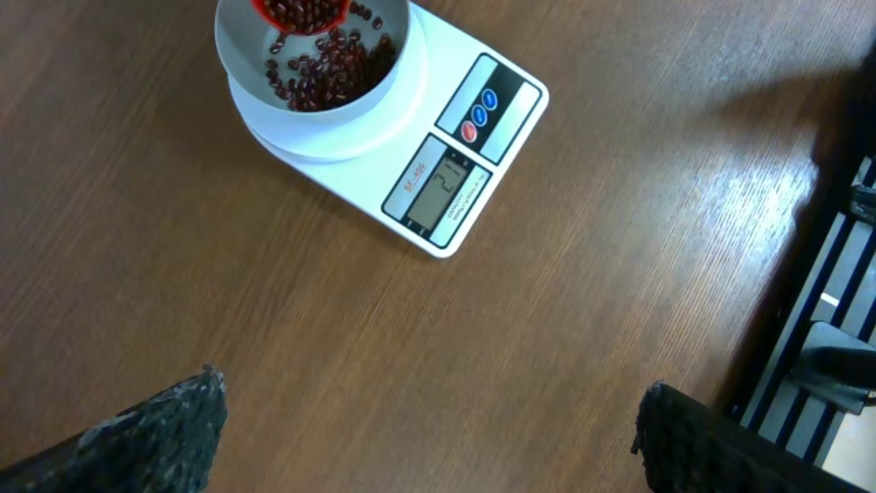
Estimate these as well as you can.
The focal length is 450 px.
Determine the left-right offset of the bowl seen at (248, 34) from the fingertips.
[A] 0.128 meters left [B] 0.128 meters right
[A] 0.128 meters left
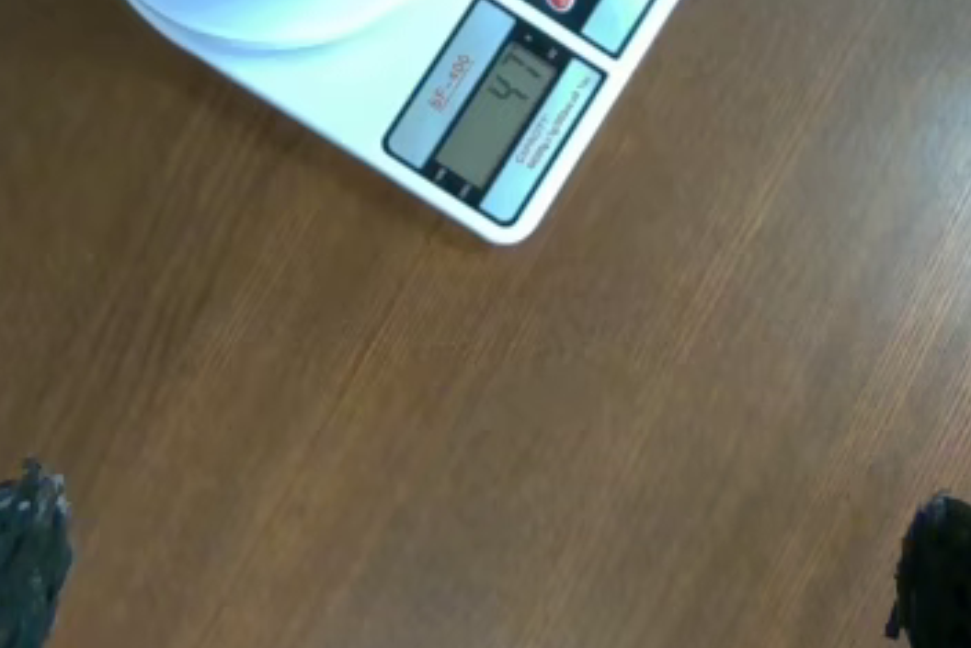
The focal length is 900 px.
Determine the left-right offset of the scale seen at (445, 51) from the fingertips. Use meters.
0.019 meters left.
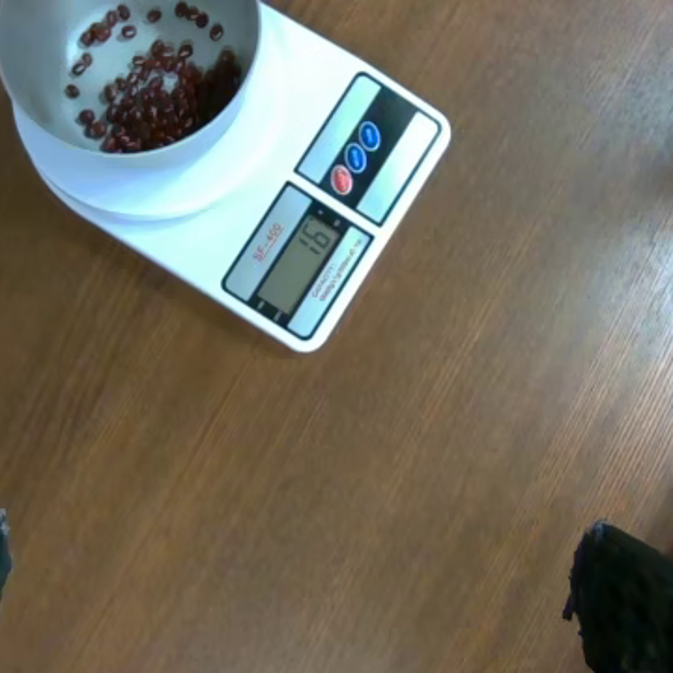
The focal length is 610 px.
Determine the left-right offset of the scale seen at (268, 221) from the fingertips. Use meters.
0.017 meters left.
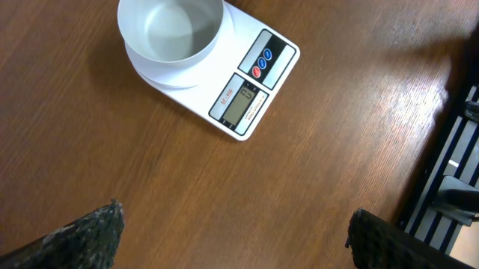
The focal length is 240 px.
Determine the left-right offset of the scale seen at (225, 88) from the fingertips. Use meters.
0.019 meters left.
